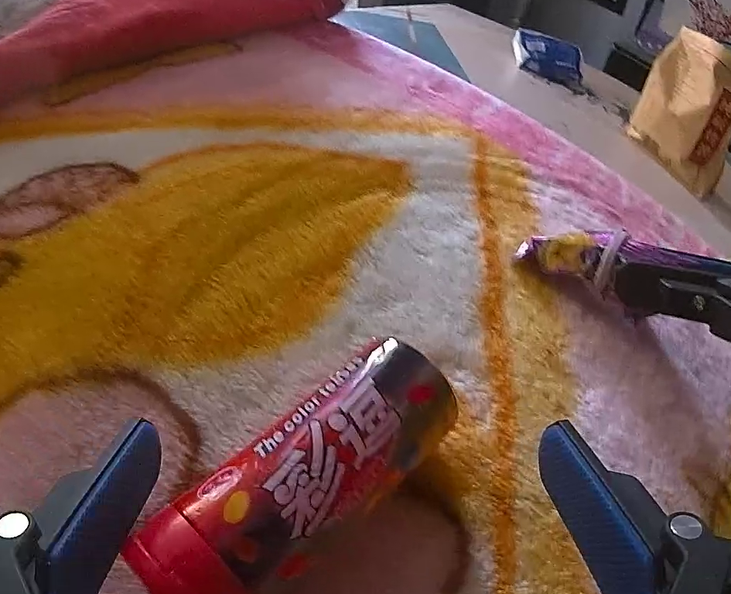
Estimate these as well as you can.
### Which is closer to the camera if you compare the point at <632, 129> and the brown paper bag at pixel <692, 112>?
The brown paper bag at pixel <692, 112> sits closer.

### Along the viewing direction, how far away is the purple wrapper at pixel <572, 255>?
Roughly 19.4 centimetres from the viewpoint.

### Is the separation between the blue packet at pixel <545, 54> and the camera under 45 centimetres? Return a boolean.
false

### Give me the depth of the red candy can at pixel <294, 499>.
That's 9.6 centimetres.

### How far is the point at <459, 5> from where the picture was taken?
Around 189.8 centimetres.

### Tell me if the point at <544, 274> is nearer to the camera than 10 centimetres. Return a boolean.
false

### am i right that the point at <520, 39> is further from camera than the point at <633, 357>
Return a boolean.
true

